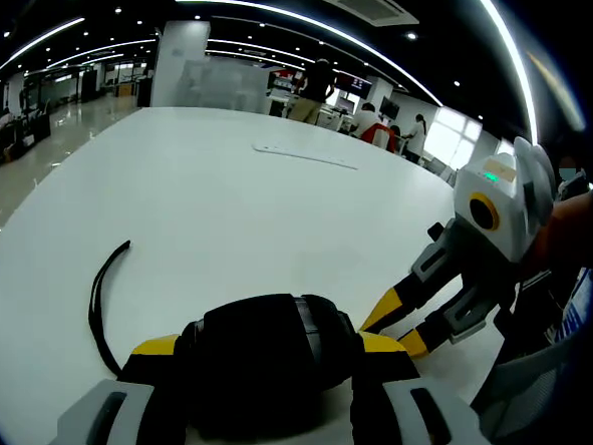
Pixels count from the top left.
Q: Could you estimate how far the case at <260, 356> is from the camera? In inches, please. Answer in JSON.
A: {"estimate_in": 2.4}
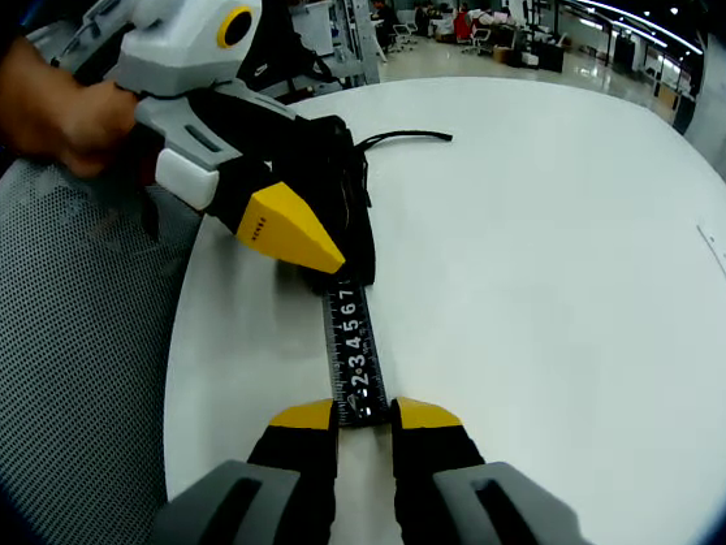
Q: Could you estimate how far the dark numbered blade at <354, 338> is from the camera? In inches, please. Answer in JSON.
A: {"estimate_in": 5.4}
